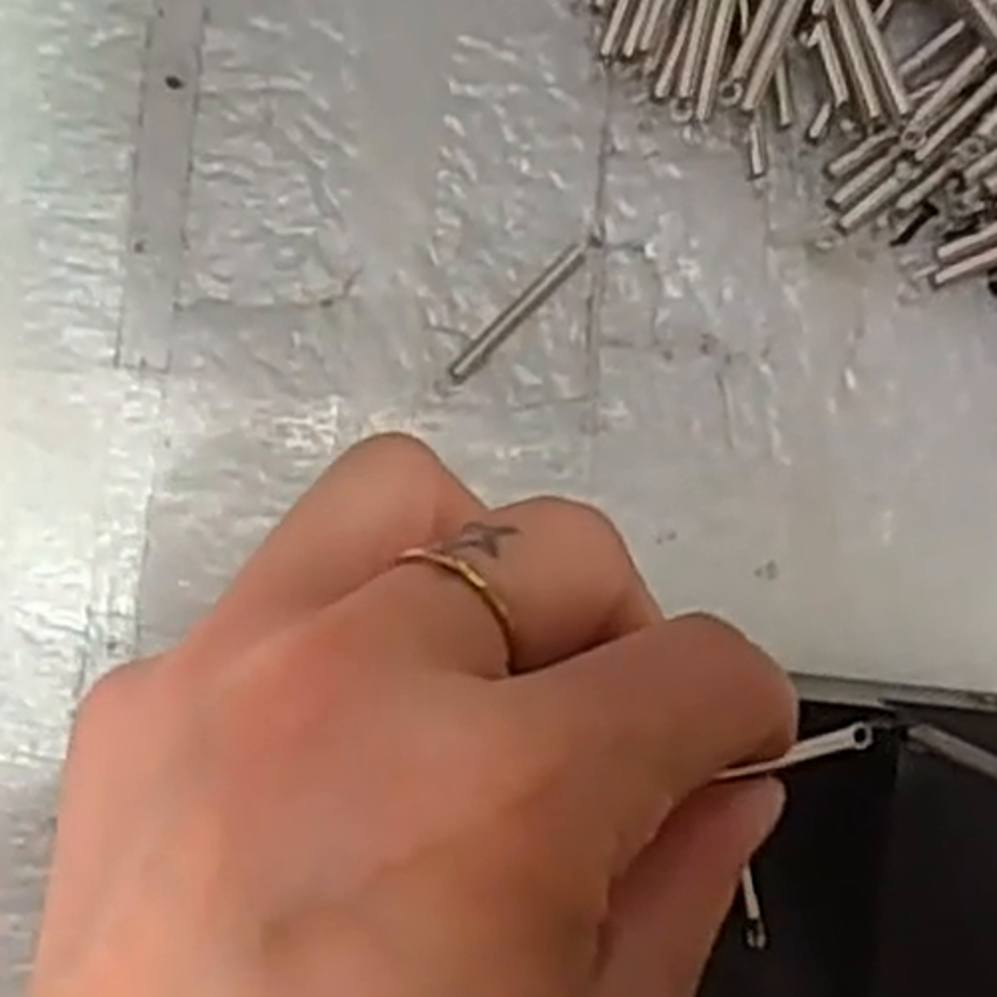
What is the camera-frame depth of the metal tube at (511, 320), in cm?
24.1
